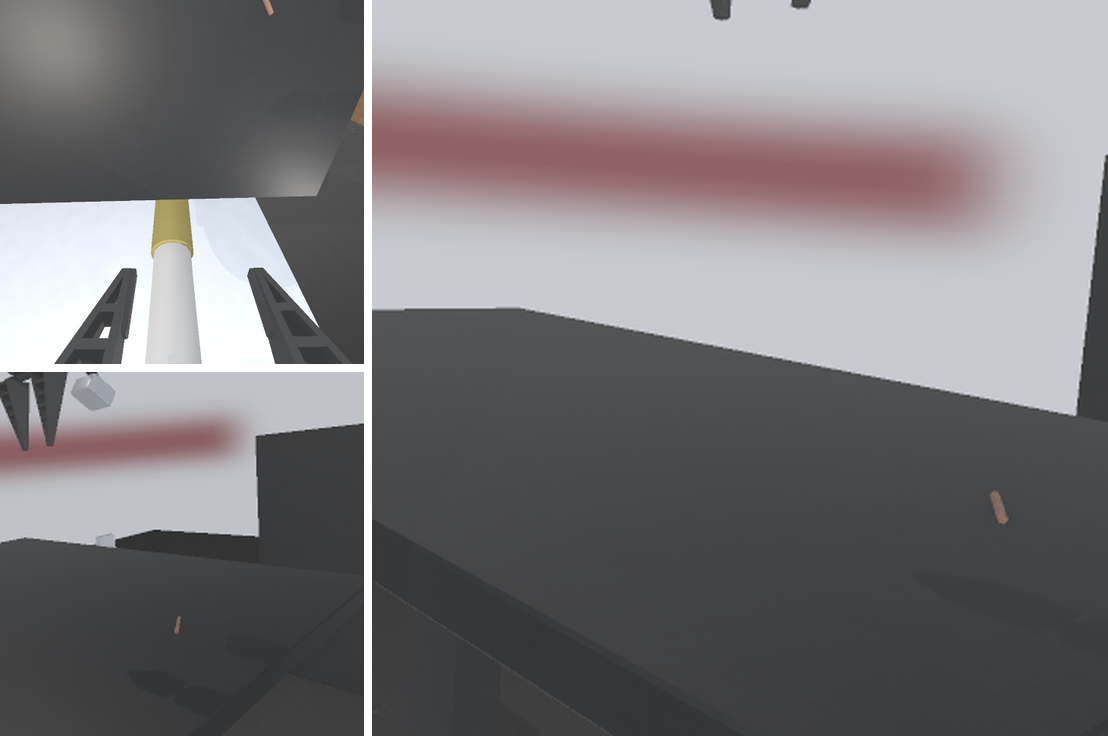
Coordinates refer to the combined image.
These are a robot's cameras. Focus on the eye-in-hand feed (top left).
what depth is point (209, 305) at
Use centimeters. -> 46.4
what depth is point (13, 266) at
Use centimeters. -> 53.7
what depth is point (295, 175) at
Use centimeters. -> 38.3
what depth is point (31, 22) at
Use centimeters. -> 24.6
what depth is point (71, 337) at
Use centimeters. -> 41.3
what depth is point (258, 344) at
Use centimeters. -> 40.8
